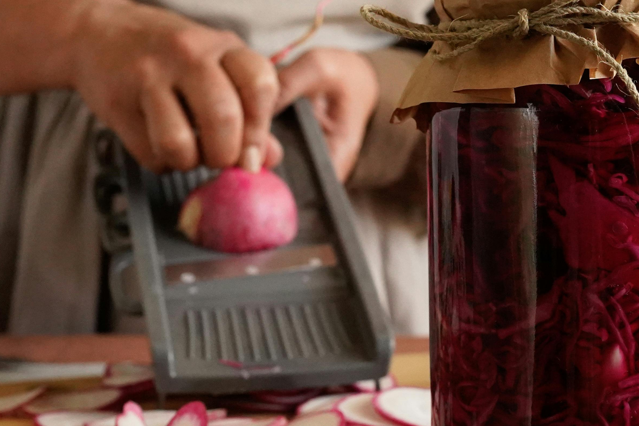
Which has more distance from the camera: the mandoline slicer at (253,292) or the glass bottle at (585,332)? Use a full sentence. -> Between the glass bottle at (585,332) and the mandoline slicer at (253,292), the greater distance from the camera belongs to the mandoline slicer.
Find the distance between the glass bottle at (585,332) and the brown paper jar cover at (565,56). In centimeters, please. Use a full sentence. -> The 3D distance between the glass bottle at (585,332) and the brown paper jar cover at (565,56) comes to 9.3 centimeters.
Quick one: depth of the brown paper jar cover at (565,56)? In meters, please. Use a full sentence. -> In this image, the depth of the brown paper jar cover at (565,56) is roughly 0.551 meters.
